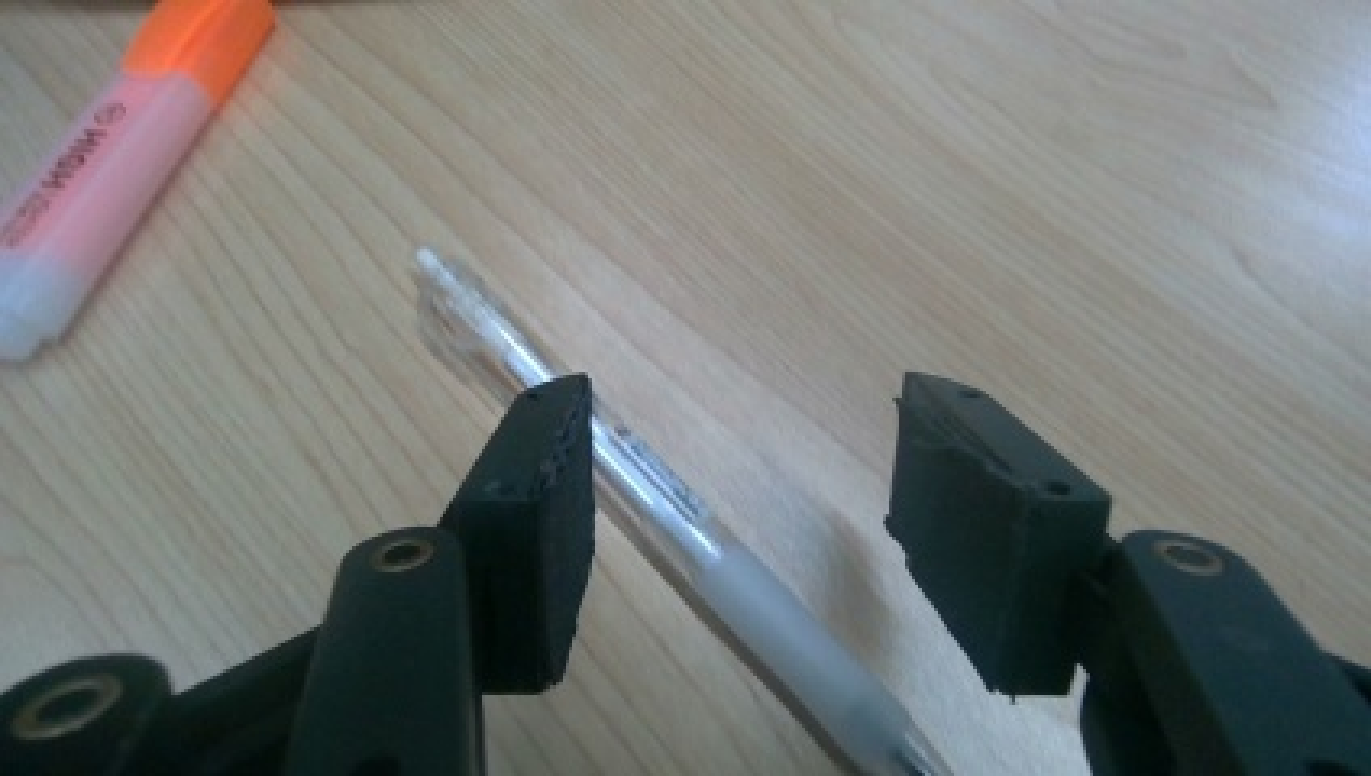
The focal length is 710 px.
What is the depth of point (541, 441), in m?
0.079
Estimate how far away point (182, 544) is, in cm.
13.3
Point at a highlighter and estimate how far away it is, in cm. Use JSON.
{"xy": [69, 218], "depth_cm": 15.6}
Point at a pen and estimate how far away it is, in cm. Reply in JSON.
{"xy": [473, 334], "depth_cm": 15.3}
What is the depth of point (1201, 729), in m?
0.049
